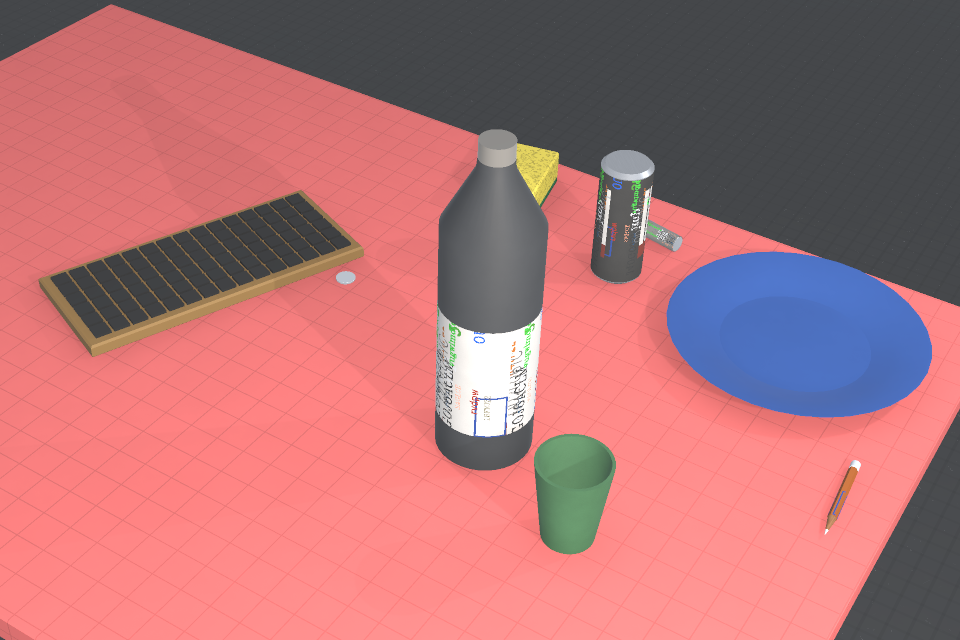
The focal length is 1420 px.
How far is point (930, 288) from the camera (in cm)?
279.5
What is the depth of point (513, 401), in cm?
120.1
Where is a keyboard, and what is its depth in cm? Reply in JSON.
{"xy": [197, 271], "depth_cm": 142.7}
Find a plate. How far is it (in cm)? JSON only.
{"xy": [799, 334], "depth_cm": 140.1}
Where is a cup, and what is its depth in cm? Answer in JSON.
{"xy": [568, 507], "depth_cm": 112.6}
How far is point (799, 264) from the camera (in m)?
1.471
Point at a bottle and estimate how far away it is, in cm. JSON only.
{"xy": [489, 311], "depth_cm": 113.3}
